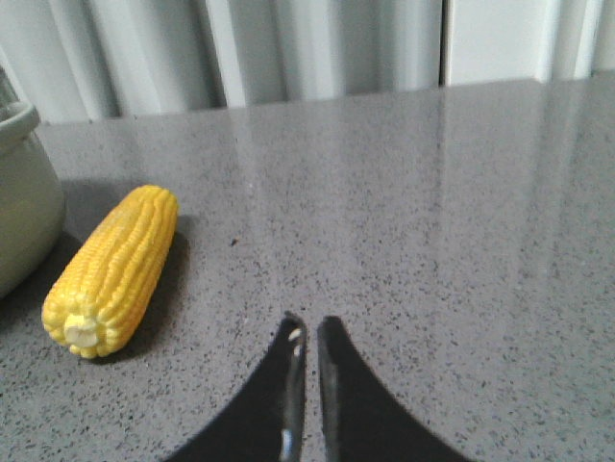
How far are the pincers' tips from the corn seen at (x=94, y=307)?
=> ~0.166 m
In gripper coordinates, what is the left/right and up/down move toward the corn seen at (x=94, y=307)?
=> 0.109 m to the left, 0.054 m down
